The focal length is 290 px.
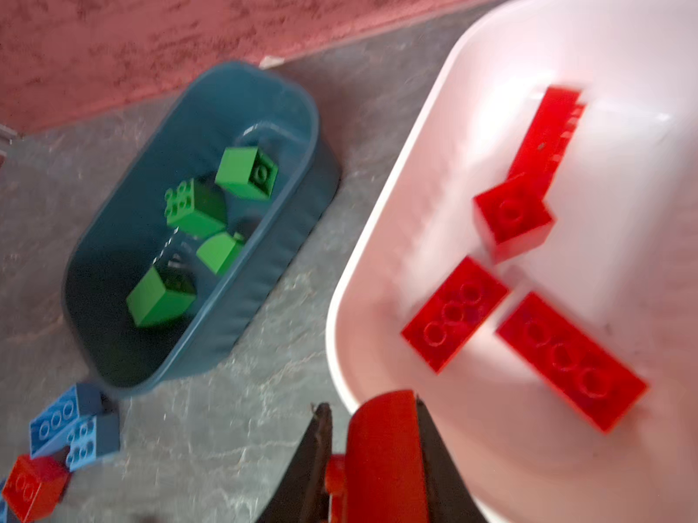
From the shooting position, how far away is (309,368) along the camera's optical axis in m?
0.230

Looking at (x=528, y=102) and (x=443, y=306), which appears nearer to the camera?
(x=443, y=306)

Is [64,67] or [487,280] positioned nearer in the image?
[487,280]

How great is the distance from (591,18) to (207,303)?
0.275m

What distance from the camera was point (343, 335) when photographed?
0.163 m

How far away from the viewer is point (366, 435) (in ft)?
0.234

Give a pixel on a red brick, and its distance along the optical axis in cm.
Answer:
(381, 452), 6.7 cm

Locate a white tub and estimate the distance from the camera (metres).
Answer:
[630,55], 0.158 metres

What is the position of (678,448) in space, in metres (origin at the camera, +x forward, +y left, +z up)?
(0.112, -0.131, -0.070)

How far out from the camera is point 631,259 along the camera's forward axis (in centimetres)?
16.5

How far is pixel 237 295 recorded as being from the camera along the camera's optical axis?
213mm

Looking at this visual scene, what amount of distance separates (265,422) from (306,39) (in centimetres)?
37.3

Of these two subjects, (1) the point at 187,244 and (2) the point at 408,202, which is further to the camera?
(1) the point at 187,244

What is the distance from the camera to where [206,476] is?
0.241m

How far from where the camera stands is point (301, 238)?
9.57 inches

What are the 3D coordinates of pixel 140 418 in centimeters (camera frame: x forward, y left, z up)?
(28.1, 18.8, -13.3)

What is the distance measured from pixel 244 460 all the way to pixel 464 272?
21.0 cm

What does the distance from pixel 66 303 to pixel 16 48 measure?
0.375 metres

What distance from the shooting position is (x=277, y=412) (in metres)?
0.232
